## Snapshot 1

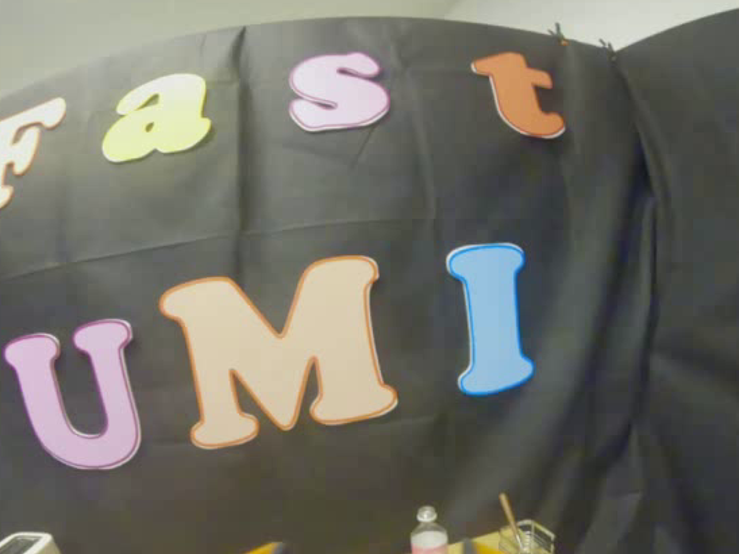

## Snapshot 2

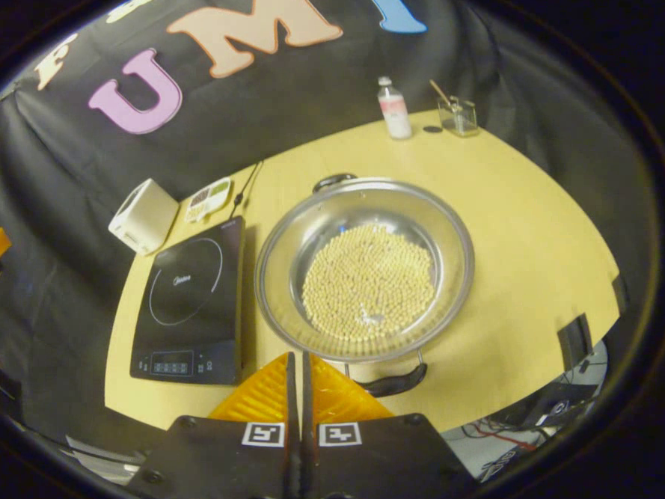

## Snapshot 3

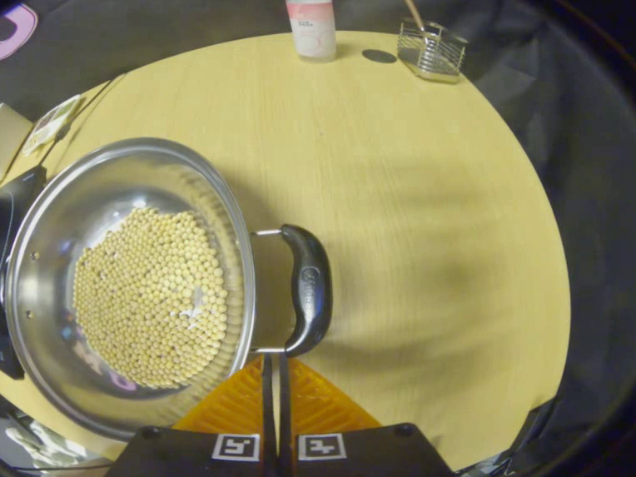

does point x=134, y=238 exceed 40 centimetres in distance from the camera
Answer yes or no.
no

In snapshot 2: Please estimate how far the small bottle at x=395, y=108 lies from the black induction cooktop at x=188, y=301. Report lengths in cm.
61.3

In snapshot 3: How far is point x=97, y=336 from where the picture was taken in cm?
18.2

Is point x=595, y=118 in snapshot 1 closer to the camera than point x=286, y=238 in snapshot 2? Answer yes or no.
no

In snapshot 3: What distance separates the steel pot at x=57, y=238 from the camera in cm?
18.0

